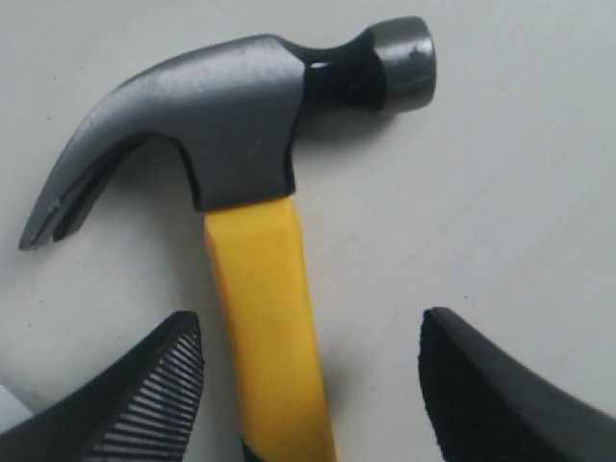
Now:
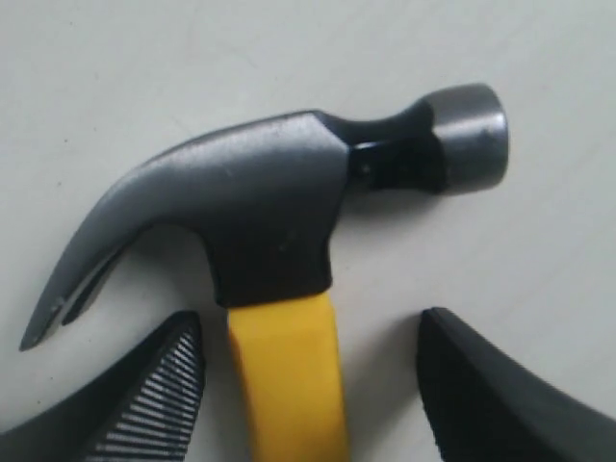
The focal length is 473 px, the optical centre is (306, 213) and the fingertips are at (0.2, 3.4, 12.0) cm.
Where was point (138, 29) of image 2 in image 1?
out of view
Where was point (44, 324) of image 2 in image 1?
[41, 225]
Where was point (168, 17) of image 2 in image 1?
out of view
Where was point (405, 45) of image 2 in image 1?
out of view
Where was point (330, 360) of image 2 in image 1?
[295, 257]
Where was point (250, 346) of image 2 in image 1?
[225, 242]
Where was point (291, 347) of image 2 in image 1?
[261, 244]
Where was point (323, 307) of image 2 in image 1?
[288, 210]
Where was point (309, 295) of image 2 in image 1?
[275, 199]
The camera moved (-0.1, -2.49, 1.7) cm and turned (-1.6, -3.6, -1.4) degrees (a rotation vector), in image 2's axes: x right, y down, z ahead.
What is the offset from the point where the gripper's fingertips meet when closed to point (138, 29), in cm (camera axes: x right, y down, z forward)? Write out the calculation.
Match in image 1: out of view, so can't triangulate
Depth ≈ 11.2 cm
Right of the camera = (x - centre x) × depth / focal length = (138 - 306) × 11.2 / 473 = -4.0 cm
Down from the camera = (y - centre y) × depth / focal length = (29 - 213) × 11.2 / 473 = -4.4 cm
Offset = (right, down, depth) - fingertips = (-4.0, -4.4, 11.2) - (0.2, 3.4, 12.0) = (-4.2, -7.8, -0.8) cm
Between the fingers? no
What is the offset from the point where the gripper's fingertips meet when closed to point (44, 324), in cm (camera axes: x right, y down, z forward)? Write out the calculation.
Match in image 1: (41, 225)
Lens distortion: small
Corrected for the turn = (41, 225) rotated by (1.6, 3.6, 1.4) degrees = (79, 206)
Parallax in y = 206 - 324 = -118 px
Pixels from centre = 206 - 213 = -7 px
Depth = (focal length × move down - pixels from centre × move ahead) / parallax = (473 × (-2.49) - (-7) × 1.7) / (-118) = (-1177.77 - (-11.9)) / (-118) = -1165.87 / (-118) = 9.9 cm
Right of the camera = (x - centre x) × depth / focal length = (44 - 306) × 9.9 / 473 = -5.5 cm
Down from the camera = (y - centre y) × depth / focal length = (324 - 213) × 9.9 / 473 = 2.3 cm
Offset = (right, down, depth) - fingertips = (-5.5, 2.3, 9.9) - (0.2, 3.4, 12.0) = (-5.7, -1.1, -2.1) cm
Between the fingers? no
